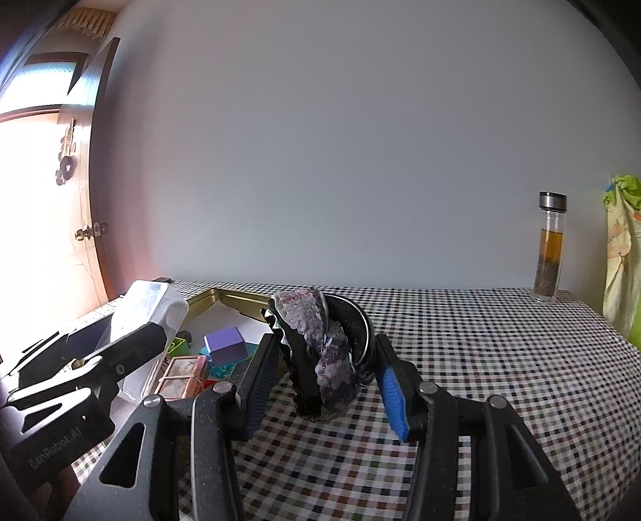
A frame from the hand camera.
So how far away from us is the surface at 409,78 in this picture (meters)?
Roughly 0.350 m.
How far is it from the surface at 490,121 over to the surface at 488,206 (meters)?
I get 0.180 m.
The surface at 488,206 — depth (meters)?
Approximately 0.389 m.
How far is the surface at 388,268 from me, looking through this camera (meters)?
Its depth is about 0.485 m.
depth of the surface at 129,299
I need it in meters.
Close to 0.130 m.
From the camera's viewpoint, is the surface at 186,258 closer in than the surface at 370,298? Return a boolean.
false
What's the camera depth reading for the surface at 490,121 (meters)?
Close to 0.331 m.
